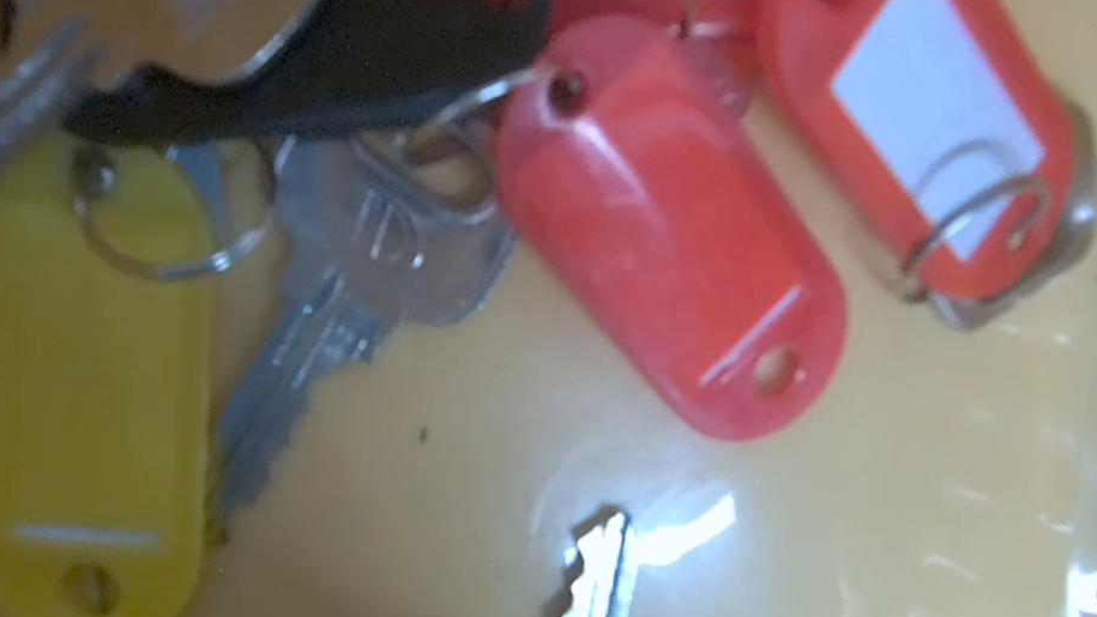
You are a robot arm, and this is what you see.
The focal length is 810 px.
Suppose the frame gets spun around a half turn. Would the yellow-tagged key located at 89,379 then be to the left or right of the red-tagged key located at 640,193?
right
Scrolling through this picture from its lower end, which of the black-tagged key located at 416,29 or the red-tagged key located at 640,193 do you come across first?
the red-tagged key
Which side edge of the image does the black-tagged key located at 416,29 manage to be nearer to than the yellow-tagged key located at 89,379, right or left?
right
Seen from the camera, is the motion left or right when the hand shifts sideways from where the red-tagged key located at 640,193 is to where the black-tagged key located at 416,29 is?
left
